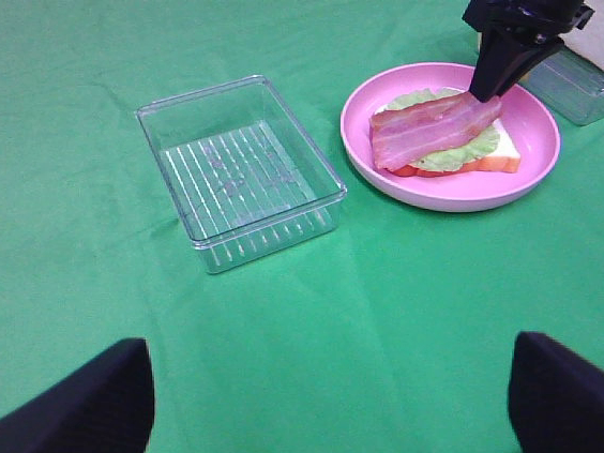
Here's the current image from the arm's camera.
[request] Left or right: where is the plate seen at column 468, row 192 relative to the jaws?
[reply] The plate seen at column 468, row 192? right.
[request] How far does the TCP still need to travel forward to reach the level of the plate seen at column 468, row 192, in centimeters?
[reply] Around 37.4 centimetres forward.
